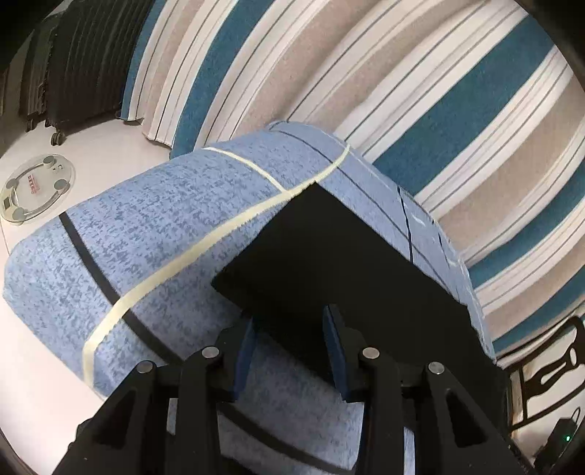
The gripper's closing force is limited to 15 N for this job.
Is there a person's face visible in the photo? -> No
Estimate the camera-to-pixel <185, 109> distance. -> It's about 514 mm away.
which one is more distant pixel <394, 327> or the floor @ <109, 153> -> The floor @ <109, 153>, by depth.
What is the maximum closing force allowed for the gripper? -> 15 N
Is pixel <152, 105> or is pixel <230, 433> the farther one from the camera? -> Looks like pixel <152, 105>.
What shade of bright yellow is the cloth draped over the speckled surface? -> Black
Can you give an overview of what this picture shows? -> A dark cloth lies over a long, speckled blue-grey surface crossed by pale and dark bands, with black gripper fingers in front of it. Striped fabric hangs behind it, and a pale floor with a round fitting is visible to the left.
